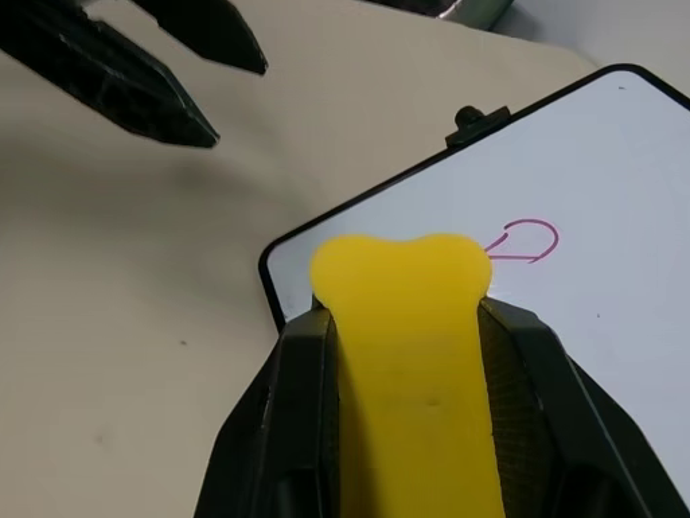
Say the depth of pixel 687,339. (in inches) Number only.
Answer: 8.1
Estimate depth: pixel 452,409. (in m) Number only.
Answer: 0.091
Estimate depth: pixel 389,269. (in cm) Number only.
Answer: 10.6
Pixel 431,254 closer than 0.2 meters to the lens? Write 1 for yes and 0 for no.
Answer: 1
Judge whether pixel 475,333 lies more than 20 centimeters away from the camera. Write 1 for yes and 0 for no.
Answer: 0
